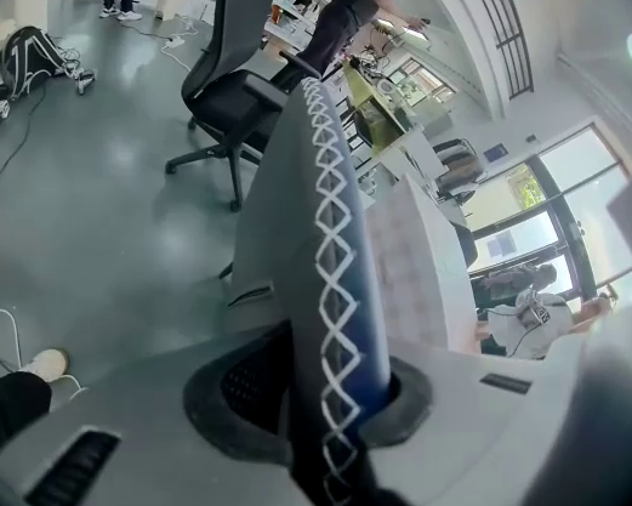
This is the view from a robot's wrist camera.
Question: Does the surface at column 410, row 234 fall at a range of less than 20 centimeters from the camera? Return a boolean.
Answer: false

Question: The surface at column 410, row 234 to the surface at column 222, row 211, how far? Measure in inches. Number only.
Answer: 33

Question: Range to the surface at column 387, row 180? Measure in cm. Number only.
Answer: 250

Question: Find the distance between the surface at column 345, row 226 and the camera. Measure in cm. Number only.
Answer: 7

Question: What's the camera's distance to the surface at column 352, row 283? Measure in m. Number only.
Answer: 0.07

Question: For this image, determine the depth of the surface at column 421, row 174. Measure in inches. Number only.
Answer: 33

